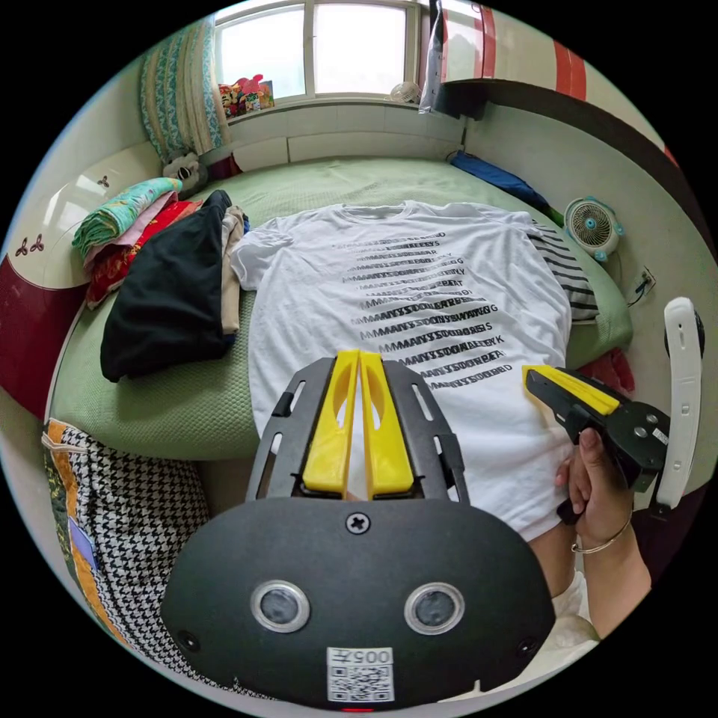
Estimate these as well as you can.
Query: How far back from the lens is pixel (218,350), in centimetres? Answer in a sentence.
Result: The distance between the lens and pixel (218,350) is 29.6 centimetres.
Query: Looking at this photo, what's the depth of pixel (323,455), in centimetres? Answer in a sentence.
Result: In this image, the depth of pixel (323,455) is roughly 7.0 centimetres.
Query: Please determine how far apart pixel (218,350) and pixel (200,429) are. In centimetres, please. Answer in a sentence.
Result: Measured in 3D, the distance from pixel (218,350) to pixel (200,429) is 13.7 centimetres.
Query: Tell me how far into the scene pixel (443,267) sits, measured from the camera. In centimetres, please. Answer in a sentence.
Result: Pixel (443,267) appears at a camera distance of 38.9 centimetres.
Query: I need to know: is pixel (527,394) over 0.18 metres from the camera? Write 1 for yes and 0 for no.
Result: 1
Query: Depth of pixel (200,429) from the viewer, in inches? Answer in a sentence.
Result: Pixel (200,429) sits 10.9 inches from the camera.
